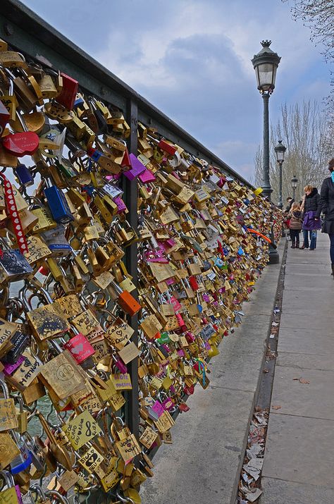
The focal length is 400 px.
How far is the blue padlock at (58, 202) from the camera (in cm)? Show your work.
Edges: (50, 186), (65, 223)
True span ≈ 9.8 cm
Span in the image = √((65 - 50)² + (223 - 186)²) = 40 px
Distance from the camera = focal length × true span / span in the image = 400 × 9.8 / 40 = 98.0 cm
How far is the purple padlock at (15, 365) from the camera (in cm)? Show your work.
Edges: (4, 373), (23, 356)
True span ≈ 5.3 cm
Span in the image = √((23 - 4)² + (373 - 356)²) = 25 px
Distance from the camera = focal length × true span / span in the image = 400 × 5.3 / 25 = 84.8 cm
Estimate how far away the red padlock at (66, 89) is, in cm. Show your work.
Edges: (70, 77), (65, 108)
True span ≈ 7.9 cm
Span in the image = √((70 - 65)² + (108 - 77)²) = 31 px
Distance from the camera = focal length × true span / span in the image = 400 × 7.9 / 31 = 101.9 cm
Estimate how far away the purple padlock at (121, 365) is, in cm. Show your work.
Edges: (116, 358), (125, 373)
True span ≈ 5.7 cm
Span in the image = √((125 - 116)² + (373 - 358)²) = 17 px
Distance from the camera = focal length × true span / span in the image = 400 × 5.7 / 17 = 134.1 cm
